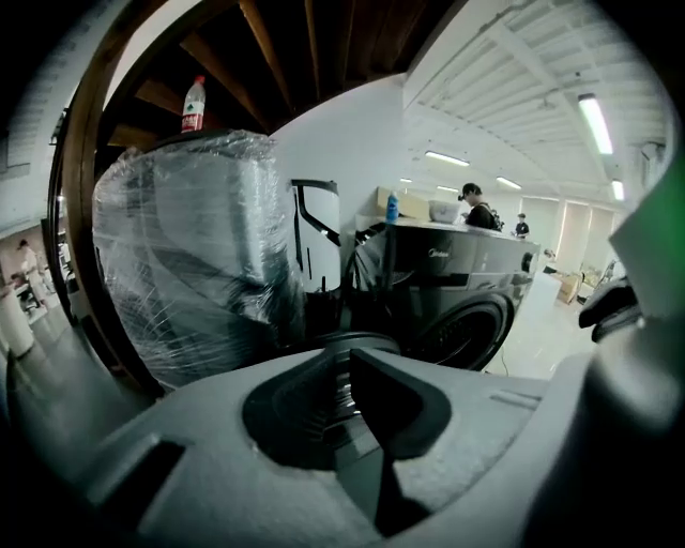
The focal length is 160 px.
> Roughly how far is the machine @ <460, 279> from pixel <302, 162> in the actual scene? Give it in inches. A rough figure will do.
Around 63 inches, point to point.
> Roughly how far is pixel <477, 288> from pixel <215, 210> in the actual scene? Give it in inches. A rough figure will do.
Around 25 inches, point to point.
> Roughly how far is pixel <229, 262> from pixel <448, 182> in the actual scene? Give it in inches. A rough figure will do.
Around 219 inches, point to point.
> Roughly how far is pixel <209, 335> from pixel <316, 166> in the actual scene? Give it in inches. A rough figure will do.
Around 62 inches, point to point.
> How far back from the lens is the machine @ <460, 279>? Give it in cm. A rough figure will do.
Maybe 33 centimeters.
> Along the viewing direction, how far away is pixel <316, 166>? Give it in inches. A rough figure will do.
I'd say 54 inches.
